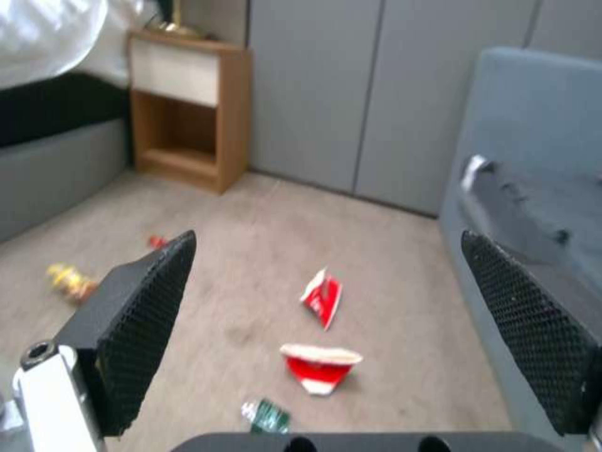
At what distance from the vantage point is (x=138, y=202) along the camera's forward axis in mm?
1183

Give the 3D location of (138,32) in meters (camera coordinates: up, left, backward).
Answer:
(0.560, 0.630, -1.179)

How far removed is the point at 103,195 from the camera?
1.171m

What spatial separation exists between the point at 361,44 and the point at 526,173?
2.546 feet

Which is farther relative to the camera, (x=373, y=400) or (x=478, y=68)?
(x=478, y=68)

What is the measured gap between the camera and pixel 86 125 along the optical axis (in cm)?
108.4

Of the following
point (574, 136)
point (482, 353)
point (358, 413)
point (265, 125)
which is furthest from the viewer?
point (265, 125)

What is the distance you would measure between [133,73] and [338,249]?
98.8 cm

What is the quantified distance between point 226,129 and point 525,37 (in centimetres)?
124.9

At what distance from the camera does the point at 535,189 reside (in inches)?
30.79

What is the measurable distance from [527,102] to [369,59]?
0.627 meters

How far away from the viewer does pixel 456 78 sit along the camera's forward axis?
1.313 metres

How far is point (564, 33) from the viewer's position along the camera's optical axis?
1169 millimetres

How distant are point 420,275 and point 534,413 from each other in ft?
1.697

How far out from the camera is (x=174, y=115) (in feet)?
5.056

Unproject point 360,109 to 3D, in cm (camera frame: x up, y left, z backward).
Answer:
(41.3, -28.4, -145.5)

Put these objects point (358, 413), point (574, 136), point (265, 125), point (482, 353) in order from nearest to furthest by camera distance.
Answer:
point (358, 413)
point (482, 353)
point (574, 136)
point (265, 125)

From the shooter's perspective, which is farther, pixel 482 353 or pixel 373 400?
pixel 482 353

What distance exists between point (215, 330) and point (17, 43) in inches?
29.33

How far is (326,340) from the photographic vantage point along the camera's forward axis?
76.9 cm

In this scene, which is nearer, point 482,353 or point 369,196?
point 482,353

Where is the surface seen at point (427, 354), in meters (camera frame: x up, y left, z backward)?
(-0.249, -0.326, -0.783)

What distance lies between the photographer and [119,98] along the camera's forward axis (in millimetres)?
1228
